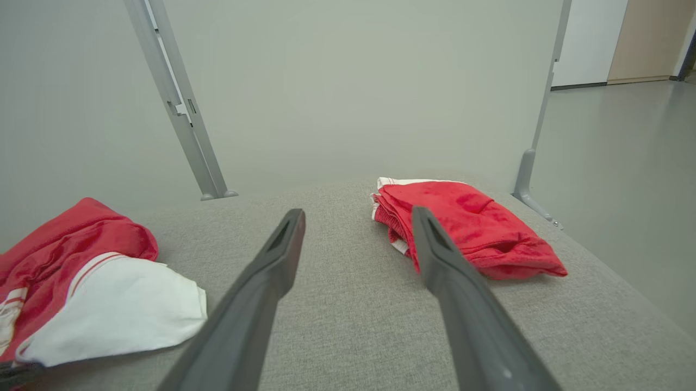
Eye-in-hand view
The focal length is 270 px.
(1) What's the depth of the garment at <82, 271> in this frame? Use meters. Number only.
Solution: 0.239
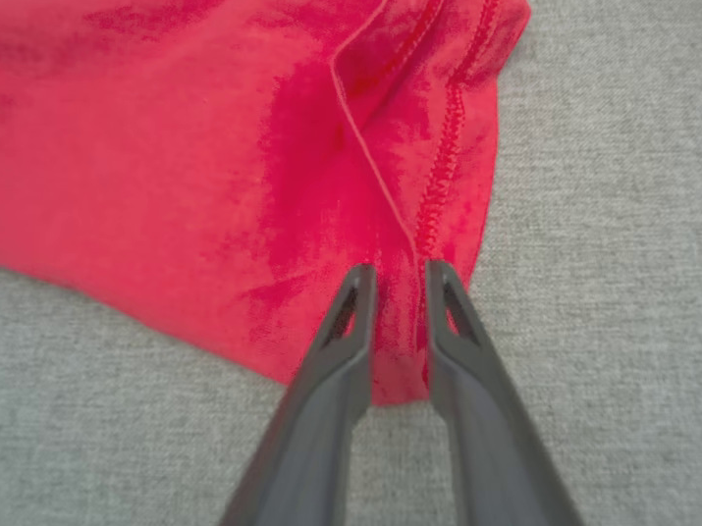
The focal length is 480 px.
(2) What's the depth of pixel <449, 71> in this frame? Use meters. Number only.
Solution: 0.125
